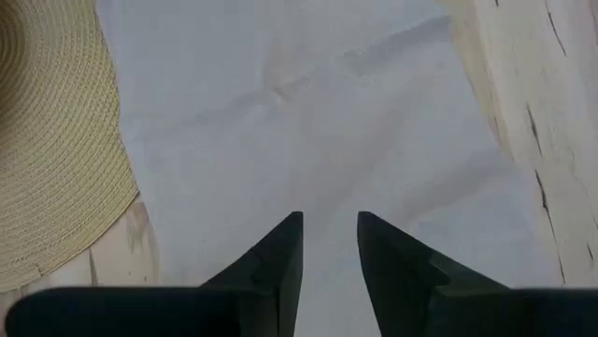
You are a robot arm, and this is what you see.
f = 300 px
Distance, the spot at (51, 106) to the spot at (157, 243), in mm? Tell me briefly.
The spot at (51, 106) and the spot at (157, 243) are 136 mm apart.

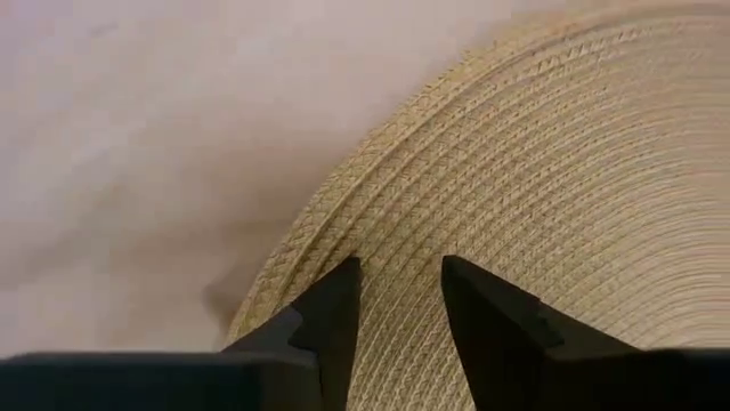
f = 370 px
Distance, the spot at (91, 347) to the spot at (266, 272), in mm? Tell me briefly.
The spot at (91, 347) and the spot at (266, 272) are 47 mm apart.

